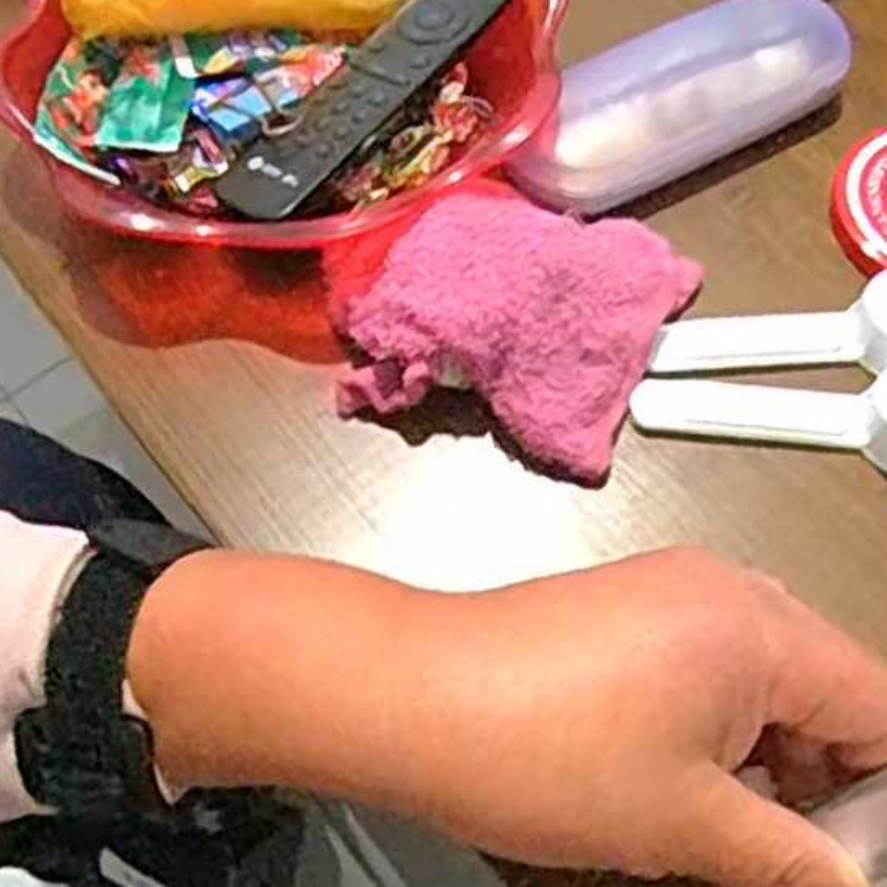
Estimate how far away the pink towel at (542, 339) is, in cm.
36.6
